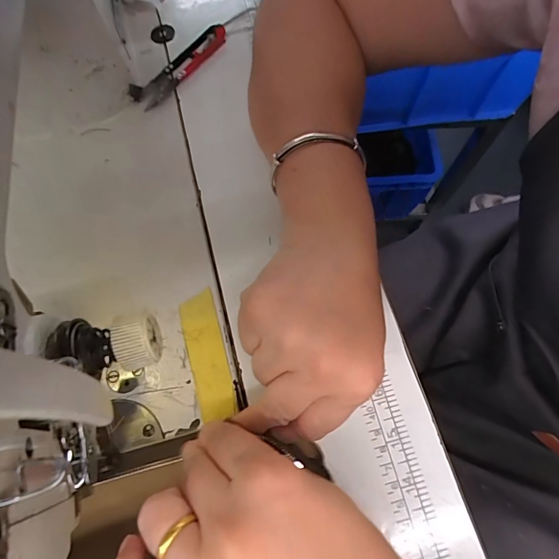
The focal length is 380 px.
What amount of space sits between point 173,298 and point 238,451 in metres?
0.13

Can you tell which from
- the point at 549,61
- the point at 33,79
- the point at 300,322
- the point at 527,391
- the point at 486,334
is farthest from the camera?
the point at 486,334

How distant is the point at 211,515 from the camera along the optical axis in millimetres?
153

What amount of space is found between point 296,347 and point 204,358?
0.10 m

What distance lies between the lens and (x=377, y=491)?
0.23m

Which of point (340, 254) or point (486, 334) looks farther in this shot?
point (486, 334)

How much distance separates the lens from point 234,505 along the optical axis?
0.15m

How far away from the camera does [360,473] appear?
0.23 meters

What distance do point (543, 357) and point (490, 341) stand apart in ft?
0.18

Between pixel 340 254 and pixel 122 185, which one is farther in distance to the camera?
pixel 122 185

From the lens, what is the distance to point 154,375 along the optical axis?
0.25 meters

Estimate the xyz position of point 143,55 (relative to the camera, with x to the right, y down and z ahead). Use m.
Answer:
(-0.124, -0.204, 0.347)

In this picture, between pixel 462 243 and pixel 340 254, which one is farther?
pixel 462 243

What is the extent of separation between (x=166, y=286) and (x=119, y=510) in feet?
0.46

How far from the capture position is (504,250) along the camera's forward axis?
38.3 centimetres

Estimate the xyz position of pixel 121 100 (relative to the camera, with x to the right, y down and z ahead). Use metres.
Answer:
(-0.131, -0.149, 0.318)

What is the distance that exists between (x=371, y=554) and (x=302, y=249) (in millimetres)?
142

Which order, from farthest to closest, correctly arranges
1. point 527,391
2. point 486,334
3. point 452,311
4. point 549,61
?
point 452,311, point 486,334, point 527,391, point 549,61

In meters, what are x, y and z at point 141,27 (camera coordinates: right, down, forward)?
(-0.137, -0.250, 0.377)

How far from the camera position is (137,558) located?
16.2 centimetres

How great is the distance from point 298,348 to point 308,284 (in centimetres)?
3.3

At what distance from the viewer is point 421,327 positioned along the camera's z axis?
0.41 metres

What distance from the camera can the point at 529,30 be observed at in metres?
0.21
